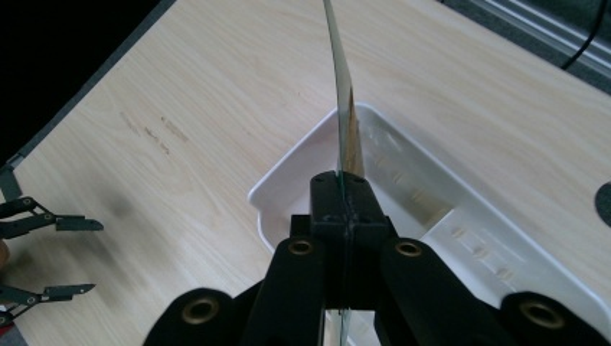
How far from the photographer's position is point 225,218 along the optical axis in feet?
1.133

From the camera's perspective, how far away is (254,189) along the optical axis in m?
0.246

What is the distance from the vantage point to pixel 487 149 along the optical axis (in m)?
0.313

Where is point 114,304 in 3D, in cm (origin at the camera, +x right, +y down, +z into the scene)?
(-21.3, 14.7, 34.7)

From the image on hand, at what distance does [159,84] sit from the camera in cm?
40.4

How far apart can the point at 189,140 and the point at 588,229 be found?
1.369ft

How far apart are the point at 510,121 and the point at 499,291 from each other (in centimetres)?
16.6

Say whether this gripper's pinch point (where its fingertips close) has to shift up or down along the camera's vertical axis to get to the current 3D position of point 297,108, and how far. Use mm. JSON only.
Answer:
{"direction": "up", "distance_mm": 80}

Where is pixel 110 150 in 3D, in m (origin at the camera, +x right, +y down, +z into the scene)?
(-0.247, -0.028, 0.395)

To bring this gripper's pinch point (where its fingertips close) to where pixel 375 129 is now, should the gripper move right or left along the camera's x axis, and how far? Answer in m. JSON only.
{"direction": "right", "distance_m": 0.052}

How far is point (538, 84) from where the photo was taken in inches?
12.55

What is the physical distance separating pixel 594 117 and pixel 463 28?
0.514 feet

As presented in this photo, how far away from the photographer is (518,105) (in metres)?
0.317

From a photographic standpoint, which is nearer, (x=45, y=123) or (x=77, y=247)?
(x=77, y=247)

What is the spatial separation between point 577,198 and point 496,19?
1.083 m

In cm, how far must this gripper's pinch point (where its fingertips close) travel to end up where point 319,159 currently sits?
18.4

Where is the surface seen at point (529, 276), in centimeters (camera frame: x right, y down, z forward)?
(17.6, 8.1, 24.3)

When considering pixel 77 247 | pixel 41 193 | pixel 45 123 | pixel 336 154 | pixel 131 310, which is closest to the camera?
pixel 336 154

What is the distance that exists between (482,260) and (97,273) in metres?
0.409

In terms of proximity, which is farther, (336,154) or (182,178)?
(182,178)

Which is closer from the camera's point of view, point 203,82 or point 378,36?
point 378,36

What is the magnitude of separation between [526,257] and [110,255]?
1.350ft

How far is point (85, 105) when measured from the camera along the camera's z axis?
0.417m

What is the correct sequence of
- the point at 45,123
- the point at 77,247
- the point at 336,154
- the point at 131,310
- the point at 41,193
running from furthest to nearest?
the point at 45,123, the point at 41,193, the point at 77,247, the point at 131,310, the point at 336,154

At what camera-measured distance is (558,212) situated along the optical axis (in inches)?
11.39

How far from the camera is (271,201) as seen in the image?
282 millimetres

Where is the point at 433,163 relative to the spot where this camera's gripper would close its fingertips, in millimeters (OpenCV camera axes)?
(86, -13, 120)
